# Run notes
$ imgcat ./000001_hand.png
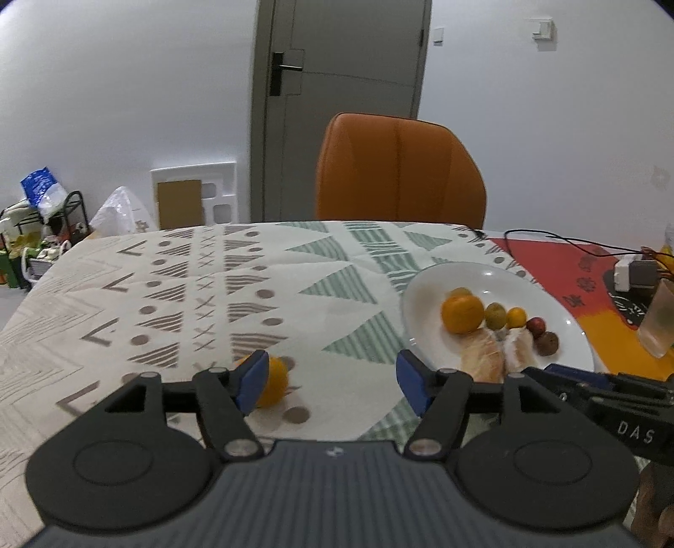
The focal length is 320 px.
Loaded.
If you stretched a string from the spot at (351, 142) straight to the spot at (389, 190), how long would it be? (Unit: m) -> 0.161 metres.
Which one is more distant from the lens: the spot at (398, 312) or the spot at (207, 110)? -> The spot at (207, 110).
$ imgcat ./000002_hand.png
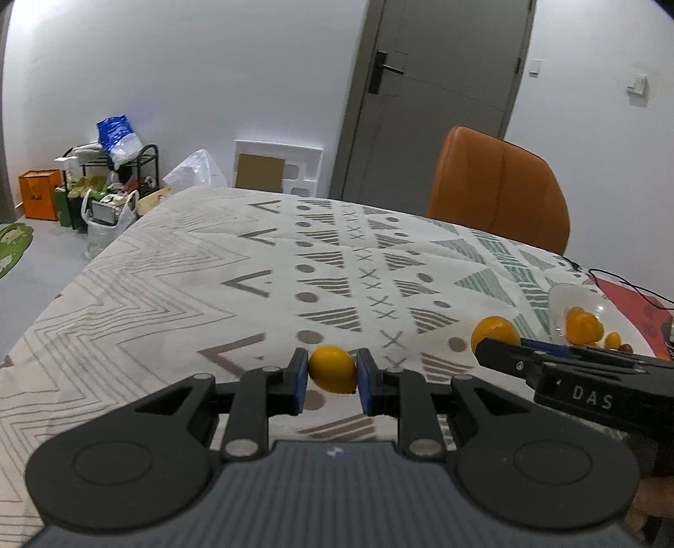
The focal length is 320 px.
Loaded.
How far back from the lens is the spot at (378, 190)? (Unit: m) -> 1.640 metres.
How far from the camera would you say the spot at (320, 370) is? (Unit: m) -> 0.131 metres.
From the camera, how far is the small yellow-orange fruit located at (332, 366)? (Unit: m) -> 0.130 metres.
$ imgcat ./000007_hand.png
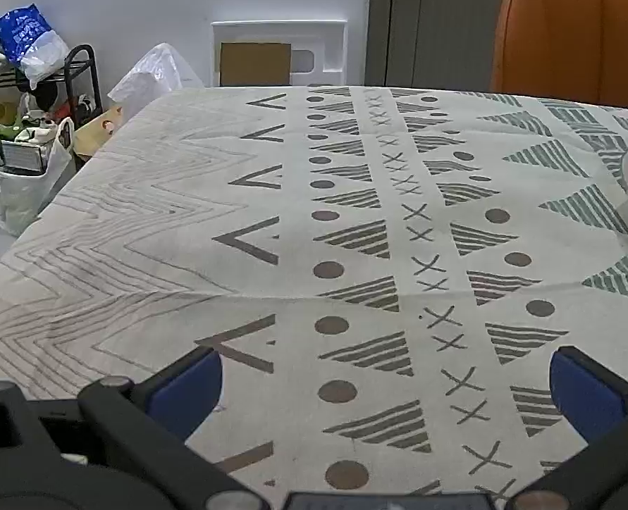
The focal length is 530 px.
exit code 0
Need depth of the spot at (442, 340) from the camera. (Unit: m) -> 0.277 metres.
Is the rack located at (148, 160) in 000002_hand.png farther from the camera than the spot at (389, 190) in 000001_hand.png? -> Yes.
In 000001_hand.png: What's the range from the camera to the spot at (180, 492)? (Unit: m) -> 0.042 metres.
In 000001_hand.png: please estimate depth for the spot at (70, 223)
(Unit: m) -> 1.269 metres.
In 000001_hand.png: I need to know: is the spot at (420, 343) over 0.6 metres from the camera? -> No.
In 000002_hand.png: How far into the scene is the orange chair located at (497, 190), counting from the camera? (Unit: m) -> 0.703 metres.
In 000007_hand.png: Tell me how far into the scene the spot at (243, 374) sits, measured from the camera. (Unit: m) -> 0.260 metres.
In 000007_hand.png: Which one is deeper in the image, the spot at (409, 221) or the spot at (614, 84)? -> The spot at (614, 84).
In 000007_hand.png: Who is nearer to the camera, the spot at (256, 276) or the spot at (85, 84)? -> The spot at (256, 276).
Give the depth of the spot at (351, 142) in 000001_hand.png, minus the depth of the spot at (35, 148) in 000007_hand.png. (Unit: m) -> -0.842 metres.
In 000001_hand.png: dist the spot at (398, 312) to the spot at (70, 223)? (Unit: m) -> 1.857 metres.
